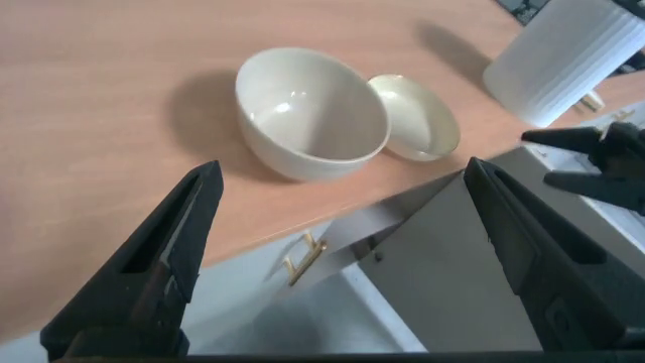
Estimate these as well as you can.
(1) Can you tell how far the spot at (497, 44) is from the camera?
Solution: Around 81.2 centimetres.
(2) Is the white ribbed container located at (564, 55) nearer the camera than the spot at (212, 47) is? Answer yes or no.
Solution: no
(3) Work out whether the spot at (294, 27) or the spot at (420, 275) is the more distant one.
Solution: Probably the spot at (420, 275).
